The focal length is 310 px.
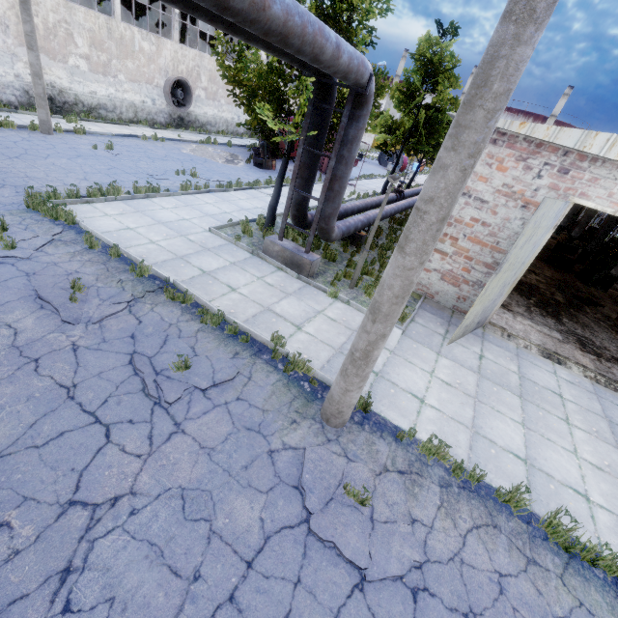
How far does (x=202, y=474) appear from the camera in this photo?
157 inches

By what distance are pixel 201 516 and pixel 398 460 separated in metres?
2.99

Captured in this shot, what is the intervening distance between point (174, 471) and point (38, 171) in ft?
39.9

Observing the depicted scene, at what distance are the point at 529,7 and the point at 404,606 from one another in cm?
576

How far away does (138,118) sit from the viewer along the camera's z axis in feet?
71.3

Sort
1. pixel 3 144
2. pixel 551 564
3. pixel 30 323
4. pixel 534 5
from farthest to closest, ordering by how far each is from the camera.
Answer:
pixel 3 144 → pixel 30 323 → pixel 551 564 → pixel 534 5

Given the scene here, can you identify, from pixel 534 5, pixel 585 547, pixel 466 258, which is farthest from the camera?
pixel 466 258

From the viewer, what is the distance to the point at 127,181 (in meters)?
12.1

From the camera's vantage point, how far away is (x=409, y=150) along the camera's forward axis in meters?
26.6

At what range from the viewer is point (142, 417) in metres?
4.41

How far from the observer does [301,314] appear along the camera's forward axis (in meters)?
7.57

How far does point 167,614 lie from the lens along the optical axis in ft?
9.52

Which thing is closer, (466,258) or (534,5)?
(534,5)

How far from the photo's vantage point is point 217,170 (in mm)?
17234

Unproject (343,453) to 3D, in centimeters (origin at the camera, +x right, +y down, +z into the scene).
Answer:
(53, 223, 478)

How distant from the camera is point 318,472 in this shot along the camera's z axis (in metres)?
4.38

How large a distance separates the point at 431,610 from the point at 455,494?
5.28ft

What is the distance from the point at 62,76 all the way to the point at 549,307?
27.4 metres

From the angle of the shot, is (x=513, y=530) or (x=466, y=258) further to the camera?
(x=466, y=258)

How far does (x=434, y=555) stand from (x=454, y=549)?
34cm

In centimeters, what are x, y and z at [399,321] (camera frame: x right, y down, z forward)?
(252, 34, 863)

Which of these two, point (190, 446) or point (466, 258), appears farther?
point (466, 258)

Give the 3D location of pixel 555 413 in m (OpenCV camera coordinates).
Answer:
(5.61, 2.38, 7.02)
